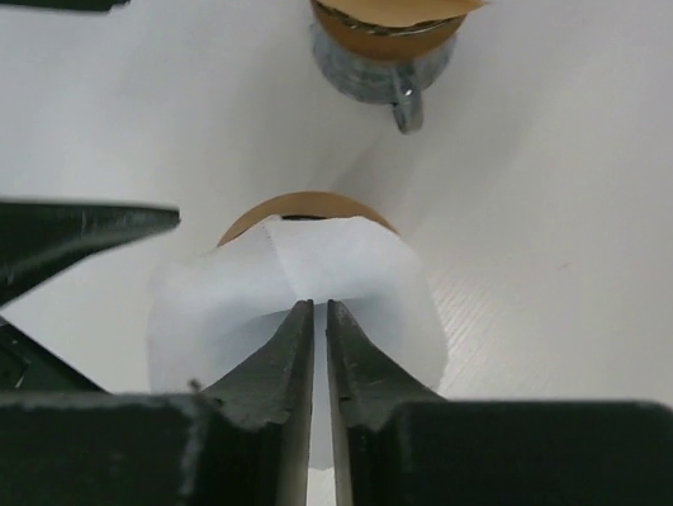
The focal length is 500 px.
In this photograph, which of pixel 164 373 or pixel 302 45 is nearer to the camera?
pixel 164 373

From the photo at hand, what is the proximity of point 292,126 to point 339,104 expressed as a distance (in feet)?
0.14

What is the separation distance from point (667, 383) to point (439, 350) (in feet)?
1.02

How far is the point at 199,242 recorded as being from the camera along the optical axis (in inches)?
16.32

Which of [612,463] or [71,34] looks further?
[71,34]

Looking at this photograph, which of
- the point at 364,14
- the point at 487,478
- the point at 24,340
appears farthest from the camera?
the point at 24,340

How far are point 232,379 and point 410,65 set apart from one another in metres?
0.27

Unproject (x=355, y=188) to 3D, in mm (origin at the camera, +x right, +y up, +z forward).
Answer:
(15, 52, 402)

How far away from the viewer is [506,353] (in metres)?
0.41

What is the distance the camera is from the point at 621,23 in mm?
381

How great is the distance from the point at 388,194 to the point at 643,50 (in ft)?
0.73

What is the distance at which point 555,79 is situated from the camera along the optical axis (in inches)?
15.22

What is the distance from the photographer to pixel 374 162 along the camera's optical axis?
40.0 centimetres

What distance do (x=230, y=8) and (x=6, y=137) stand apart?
221mm

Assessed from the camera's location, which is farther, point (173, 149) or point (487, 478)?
point (173, 149)

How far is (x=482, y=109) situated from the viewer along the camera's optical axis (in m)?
0.39

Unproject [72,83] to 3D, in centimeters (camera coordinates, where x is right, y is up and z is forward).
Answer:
(-22.1, 14.3, 40.7)

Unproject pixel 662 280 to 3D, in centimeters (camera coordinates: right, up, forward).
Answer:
(25.9, -2.2, 39.6)

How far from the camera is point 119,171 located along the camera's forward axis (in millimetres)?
412

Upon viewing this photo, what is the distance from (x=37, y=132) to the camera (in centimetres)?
41.3

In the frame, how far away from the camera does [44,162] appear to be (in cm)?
41.5

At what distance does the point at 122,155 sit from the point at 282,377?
38.0 cm

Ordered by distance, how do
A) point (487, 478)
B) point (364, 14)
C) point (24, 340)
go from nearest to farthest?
1. point (487, 478)
2. point (364, 14)
3. point (24, 340)
